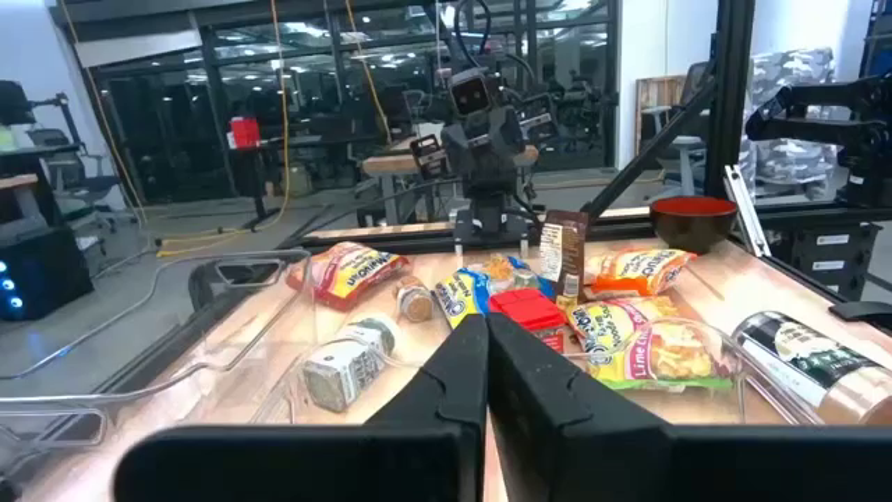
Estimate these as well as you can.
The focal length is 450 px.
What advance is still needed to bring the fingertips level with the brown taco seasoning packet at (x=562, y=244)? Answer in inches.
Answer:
About 16.2 in, forward only.
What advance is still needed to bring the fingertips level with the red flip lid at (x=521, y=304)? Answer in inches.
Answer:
About 10.3 in, forward only.
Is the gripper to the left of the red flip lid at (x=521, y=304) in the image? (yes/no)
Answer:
Yes.
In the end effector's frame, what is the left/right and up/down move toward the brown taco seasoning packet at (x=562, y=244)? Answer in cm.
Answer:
Move the gripper 12.3 cm to the right and 11.6 cm down.
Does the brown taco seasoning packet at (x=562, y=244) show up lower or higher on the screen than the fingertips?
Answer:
In the picture, the brown taco seasoning packet at (x=562, y=244) appears higher than the fingertips.
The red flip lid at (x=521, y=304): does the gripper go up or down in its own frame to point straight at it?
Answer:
In the end effector's frame, the vertical direction toward the red flip lid at (x=521, y=304) is down.
